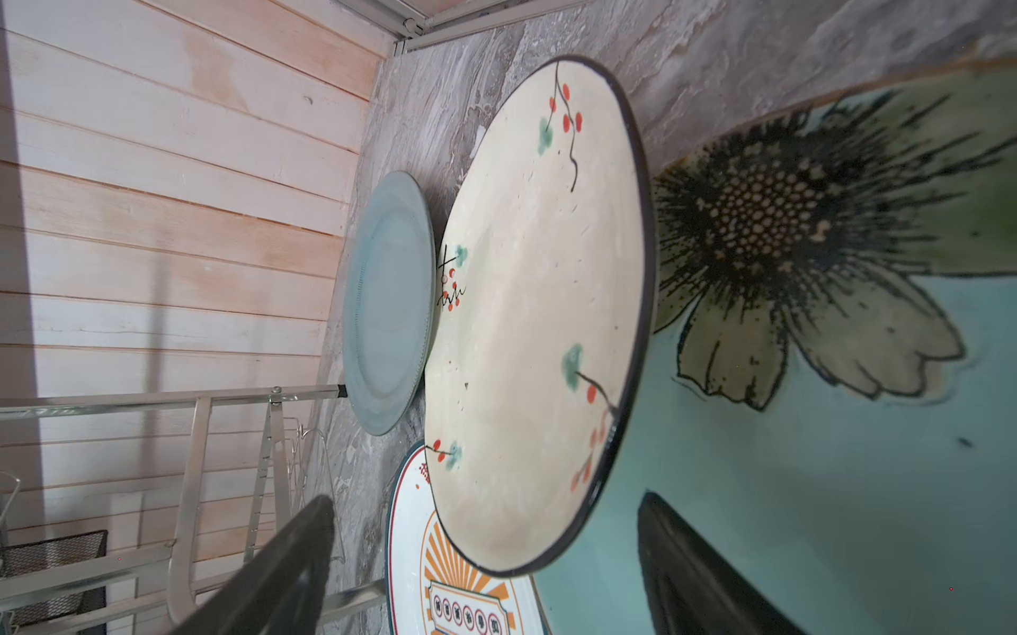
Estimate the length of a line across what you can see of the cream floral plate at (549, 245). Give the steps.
Real size ≈ 16.1 cm
Edges: (513, 575), (570, 58)
Size in pixels = √((570 - 513)² + (575 - 58)²) = 520 px
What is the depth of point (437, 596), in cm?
23.8
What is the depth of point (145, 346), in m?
0.499
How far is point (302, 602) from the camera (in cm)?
6.8
